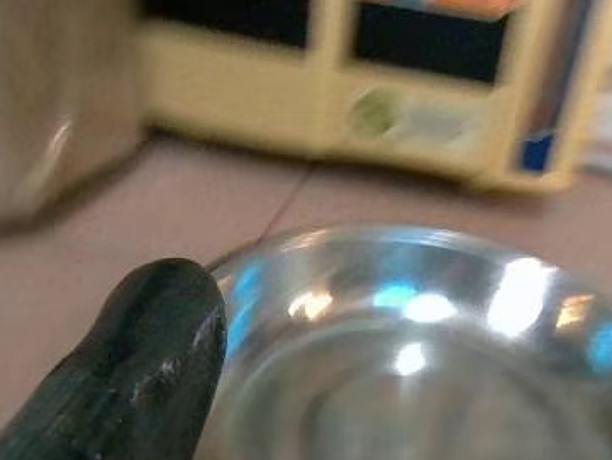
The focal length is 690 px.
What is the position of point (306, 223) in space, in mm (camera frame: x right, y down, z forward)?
(1, -3, 316)

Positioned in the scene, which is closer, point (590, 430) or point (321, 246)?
point (590, 430)

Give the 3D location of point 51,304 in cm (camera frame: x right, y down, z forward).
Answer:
(-8.9, 2.7, 25.0)

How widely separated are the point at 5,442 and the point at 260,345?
0.158 m

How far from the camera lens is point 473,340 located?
0.240 metres

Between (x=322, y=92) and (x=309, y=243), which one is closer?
(x=309, y=243)

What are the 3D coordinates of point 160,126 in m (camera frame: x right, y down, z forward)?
(-0.073, -0.052, 0.364)

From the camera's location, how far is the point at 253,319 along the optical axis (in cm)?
22.4

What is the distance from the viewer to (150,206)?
31.6 cm

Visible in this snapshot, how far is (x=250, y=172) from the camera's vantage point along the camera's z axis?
35.3 cm

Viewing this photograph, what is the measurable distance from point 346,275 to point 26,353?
10.7 cm

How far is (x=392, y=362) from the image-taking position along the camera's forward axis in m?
0.233

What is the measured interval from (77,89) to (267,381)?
14.4 cm

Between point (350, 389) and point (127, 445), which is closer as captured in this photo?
point (127, 445)

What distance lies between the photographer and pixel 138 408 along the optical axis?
7.2 centimetres

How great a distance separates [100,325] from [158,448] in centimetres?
1.8

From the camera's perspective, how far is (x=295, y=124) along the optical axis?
330 mm

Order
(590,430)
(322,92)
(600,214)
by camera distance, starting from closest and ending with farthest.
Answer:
(590,430) < (322,92) < (600,214)

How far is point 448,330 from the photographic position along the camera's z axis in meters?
0.242

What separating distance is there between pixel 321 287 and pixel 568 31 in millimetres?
157

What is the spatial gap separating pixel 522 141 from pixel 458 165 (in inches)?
1.25

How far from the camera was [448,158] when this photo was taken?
32.1 centimetres

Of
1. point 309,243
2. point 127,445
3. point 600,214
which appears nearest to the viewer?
point 127,445
